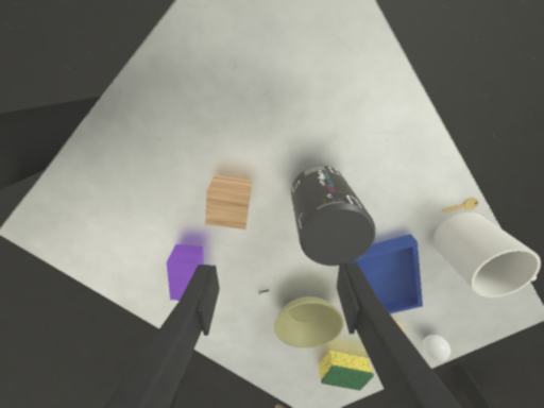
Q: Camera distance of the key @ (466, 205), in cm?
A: 35.4 cm, roughly.
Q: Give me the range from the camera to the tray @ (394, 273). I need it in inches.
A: 16.2 in or so.
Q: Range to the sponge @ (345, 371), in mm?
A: The camera is 480 mm from the sponge @ (345, 371).
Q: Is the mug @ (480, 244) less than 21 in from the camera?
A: yes
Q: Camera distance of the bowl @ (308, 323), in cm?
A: 46.0 cm or so.
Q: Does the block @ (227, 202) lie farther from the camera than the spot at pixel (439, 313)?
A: no
